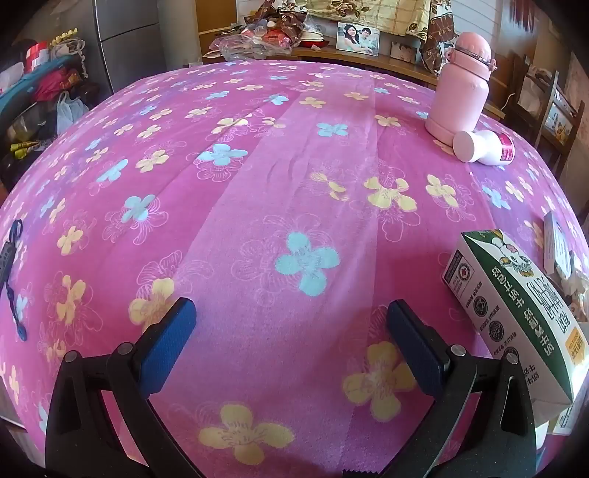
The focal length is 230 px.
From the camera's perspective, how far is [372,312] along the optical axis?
113 mm

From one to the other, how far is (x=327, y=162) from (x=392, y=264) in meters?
0.10

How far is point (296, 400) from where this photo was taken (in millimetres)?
87

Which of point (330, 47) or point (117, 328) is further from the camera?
point (330, 47)

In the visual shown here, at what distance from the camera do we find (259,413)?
0.08 meters

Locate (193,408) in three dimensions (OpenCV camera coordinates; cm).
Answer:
(-4.9, 8.4, 8.2)

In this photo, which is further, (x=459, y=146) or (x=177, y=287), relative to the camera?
(x=459, y=146)

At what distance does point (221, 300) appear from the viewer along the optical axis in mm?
117

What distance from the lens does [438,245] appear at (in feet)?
0.45

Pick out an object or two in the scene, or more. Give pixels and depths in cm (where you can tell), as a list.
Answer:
- floral tablecloth (258, 166): 18.4 cm
- flowered counter (295, 154): 19.3 cm
- pink flask (460, 92)

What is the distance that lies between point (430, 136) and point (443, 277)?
21.8 cm

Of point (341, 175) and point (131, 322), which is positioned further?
point (341, 175)

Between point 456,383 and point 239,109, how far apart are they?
0.33 metres

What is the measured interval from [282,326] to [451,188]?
19.5 centimetres

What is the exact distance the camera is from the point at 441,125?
0.21 meters

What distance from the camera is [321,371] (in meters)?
0.10

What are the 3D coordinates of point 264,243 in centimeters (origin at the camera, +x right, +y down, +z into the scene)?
(-1.7, 0.2, 13.8)

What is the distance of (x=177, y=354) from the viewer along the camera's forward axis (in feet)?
0.28
